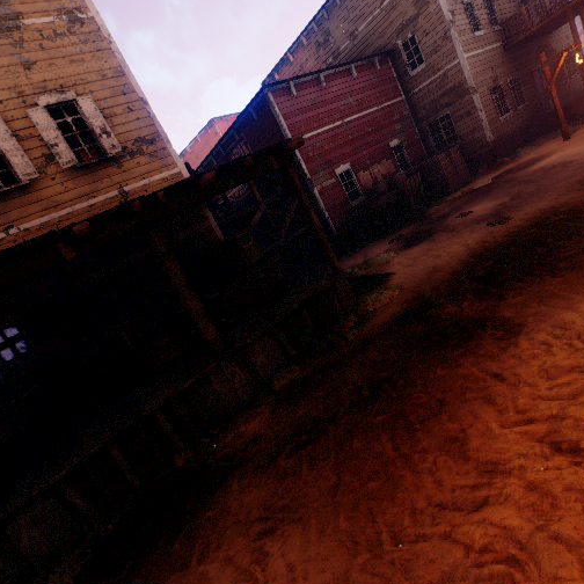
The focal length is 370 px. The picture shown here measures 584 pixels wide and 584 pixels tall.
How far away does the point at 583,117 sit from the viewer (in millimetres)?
17358

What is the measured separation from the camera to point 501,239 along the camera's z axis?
8.00 metres

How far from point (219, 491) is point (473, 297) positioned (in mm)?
4783

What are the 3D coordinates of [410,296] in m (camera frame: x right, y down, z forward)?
(2.40, 0.11, 7.49)

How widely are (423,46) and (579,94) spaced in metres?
9.19

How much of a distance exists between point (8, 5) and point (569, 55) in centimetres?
2939

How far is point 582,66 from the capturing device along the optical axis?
17.8 metres

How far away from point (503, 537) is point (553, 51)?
29143 millimetres

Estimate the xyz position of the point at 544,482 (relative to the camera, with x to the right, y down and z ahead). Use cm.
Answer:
(180, 137, 254)

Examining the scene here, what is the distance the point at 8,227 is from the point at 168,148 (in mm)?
4291

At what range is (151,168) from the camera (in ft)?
32.9

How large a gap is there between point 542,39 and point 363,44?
10711 millimetres

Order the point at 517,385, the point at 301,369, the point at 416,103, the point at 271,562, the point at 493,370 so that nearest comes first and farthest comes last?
the point at 271,562, the point at 517,385, the point at 493,370, the point at 301,369, the point at 416,103

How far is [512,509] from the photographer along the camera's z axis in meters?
2.46

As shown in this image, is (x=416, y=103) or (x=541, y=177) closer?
(x=541, y=177)

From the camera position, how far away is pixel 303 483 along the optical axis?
12.3 feet

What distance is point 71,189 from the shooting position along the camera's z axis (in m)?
8.92

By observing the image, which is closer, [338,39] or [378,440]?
[378,440]

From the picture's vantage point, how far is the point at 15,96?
28.2 ft

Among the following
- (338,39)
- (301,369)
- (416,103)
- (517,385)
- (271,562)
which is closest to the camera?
(271,562)

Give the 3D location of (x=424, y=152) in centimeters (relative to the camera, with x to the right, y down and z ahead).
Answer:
(686, -712, 1979)

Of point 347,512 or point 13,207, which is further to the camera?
point 13,207

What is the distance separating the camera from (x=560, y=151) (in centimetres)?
1394
